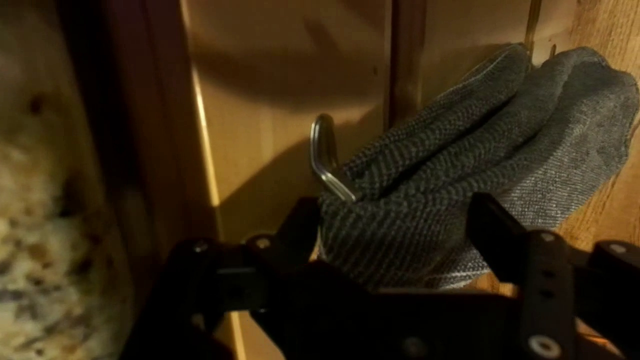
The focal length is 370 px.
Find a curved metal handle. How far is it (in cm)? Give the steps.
Location: (322, 145)
Edge pixels: (314, 121), (341, 200)
Apparent size = sqrt((341 - 314)**2 + (200 - 121)**2) = 83 px
Physical size ~ 3.5 cm
Distance = focal length * physical size / apparent size = 370 * 3.5 / 83 = 15.6 cm
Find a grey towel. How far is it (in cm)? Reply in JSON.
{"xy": [424, 214], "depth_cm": 15.3}
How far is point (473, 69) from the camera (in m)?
0.302
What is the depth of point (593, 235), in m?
0.822
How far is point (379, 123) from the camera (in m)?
0.196
